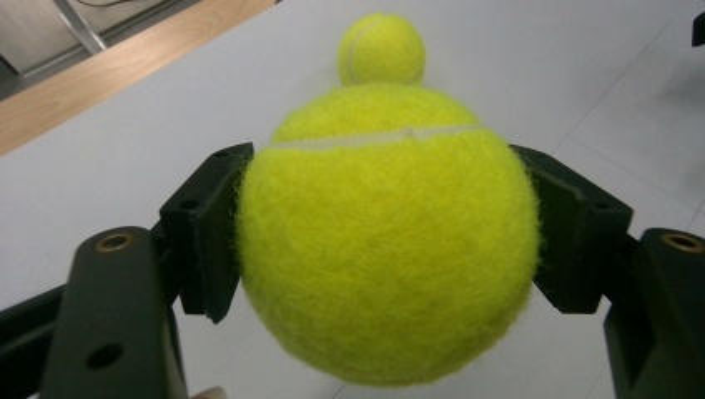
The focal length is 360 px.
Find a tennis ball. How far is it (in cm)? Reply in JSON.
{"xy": [388, 220], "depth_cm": 6.7}
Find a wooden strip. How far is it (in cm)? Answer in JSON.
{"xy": [55, 100], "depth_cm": 33.8}
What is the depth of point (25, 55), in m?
1.360
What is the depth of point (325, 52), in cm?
32.7
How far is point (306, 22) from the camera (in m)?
0.352
